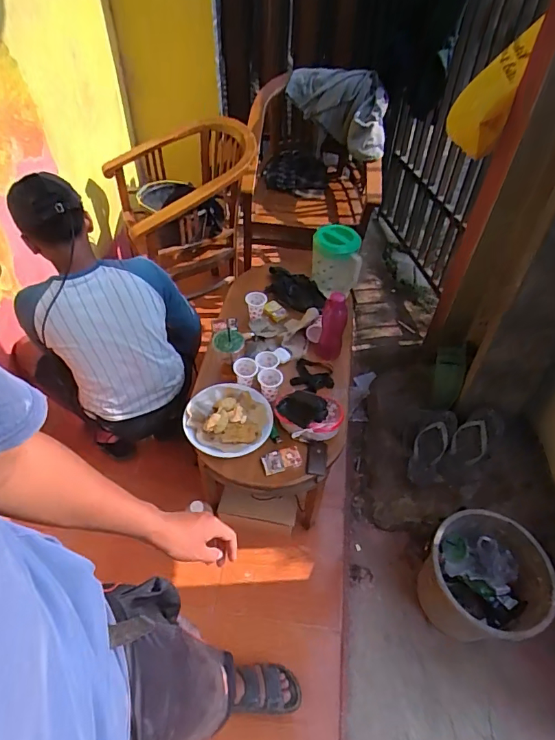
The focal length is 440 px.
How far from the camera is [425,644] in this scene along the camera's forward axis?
54.08 inches

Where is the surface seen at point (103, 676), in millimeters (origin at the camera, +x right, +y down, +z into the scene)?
(-140, 247, 357)

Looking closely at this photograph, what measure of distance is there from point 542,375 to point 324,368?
0.675m

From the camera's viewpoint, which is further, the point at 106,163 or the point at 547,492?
the point at 106,163

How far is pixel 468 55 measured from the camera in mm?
1901

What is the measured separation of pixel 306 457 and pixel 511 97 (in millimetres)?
1285

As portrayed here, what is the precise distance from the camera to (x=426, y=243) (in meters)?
2.342

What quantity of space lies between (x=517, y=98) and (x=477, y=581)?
1.502m

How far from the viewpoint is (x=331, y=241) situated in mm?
1491

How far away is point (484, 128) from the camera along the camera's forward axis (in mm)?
1437

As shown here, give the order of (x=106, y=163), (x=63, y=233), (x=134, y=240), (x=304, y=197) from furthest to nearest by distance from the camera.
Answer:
(x=304, y=197) → (x=106, y=163) → (x=134, y=240) → (x=63, y=233)

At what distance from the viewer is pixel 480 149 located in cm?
153.2

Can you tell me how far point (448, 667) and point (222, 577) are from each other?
0.730m

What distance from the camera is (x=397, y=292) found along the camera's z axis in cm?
243.2

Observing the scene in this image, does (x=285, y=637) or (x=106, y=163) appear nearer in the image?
(x=285, y=637)

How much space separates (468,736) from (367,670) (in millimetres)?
300

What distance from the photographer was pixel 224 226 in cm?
186.5

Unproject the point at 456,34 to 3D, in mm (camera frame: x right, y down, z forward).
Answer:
(738, -1385, 1830)

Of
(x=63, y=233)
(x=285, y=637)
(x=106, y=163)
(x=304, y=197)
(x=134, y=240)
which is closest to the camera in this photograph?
(x=63, y=233)

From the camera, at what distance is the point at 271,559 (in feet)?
4.841

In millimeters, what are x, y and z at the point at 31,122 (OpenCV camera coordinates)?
(-787, -793, 1421)

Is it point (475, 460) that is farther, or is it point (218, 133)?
point (218, 133)

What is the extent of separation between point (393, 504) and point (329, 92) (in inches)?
71.73
